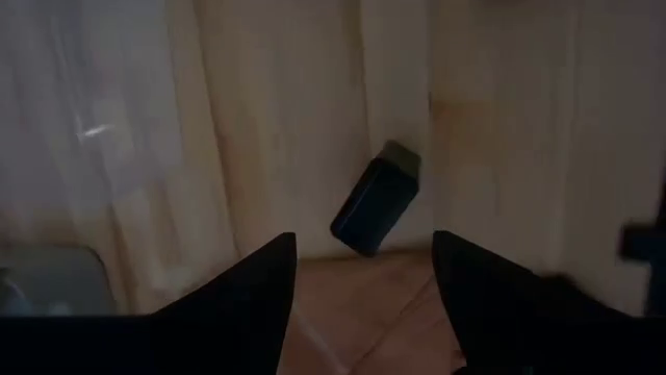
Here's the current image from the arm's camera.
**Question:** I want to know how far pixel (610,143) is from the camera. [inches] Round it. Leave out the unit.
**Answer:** 9

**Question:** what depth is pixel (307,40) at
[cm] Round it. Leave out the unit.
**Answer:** 26

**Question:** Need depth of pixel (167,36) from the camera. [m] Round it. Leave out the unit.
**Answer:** 0.29

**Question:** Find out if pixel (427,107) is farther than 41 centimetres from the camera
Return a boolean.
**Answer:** false

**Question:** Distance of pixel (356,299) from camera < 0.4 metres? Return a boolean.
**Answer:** true

